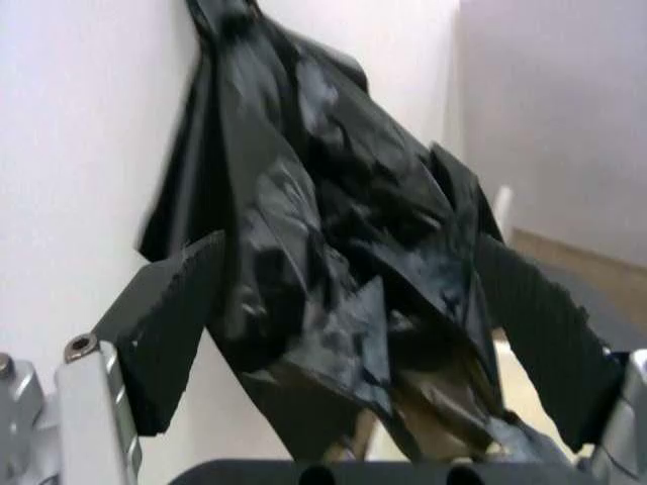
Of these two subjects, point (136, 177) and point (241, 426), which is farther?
point (241, 426)

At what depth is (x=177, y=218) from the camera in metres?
0.318

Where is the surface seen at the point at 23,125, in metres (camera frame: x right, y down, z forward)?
(-0.235, -0.070, 0.254)

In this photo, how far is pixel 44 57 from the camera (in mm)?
255

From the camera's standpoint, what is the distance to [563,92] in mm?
595

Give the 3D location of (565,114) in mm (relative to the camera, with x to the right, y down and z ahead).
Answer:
(452, -183, 611)

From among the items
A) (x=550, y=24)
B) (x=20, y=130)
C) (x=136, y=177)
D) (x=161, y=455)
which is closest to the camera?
(x=20, y=130)

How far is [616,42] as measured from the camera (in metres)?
0.517

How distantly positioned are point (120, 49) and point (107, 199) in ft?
0.336

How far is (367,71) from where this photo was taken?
0.513 m

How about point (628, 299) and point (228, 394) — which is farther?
point (628, 299)

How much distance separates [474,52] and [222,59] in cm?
55.6

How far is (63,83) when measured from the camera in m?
0.265

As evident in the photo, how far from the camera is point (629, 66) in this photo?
520mm

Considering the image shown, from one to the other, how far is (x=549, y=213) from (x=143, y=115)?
0.794m

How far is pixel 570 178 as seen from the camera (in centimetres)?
65.9

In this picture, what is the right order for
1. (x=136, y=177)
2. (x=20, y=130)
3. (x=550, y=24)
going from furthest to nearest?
(x=550, y=24) > (x=136, y=177) > (x=20, y=130)

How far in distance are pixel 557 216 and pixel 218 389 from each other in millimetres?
737

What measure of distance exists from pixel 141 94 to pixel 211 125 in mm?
67

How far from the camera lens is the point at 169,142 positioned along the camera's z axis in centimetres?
33.5

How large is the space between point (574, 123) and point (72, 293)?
0.790 metres

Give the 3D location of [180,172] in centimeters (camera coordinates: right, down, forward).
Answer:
(-14.0, -5.3, 31.8)

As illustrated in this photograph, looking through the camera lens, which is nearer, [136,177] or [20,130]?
[20,130]
